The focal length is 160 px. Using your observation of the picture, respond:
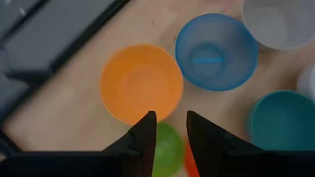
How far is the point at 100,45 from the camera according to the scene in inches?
15.84

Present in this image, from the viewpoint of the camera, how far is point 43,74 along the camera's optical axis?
35.7 cm

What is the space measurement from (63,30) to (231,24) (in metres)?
0.41

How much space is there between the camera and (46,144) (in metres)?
0.36

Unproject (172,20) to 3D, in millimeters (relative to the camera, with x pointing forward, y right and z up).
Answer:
(417, 36, 182)

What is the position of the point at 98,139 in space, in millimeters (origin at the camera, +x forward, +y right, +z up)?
(364, -139, -113)

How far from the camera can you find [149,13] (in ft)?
1.38

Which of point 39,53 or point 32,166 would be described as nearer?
point 32,166

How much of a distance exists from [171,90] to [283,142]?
28.1 cm

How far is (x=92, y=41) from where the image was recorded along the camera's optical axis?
0.40 meters

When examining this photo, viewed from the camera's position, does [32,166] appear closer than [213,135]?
Yes

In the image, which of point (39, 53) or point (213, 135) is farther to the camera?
point (39, 53)

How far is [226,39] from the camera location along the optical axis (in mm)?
383

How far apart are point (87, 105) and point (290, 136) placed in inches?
18.54

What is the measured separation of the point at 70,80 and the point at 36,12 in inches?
8.40

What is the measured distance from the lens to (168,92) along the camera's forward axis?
0.37 metres

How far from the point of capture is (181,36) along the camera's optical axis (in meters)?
0.35

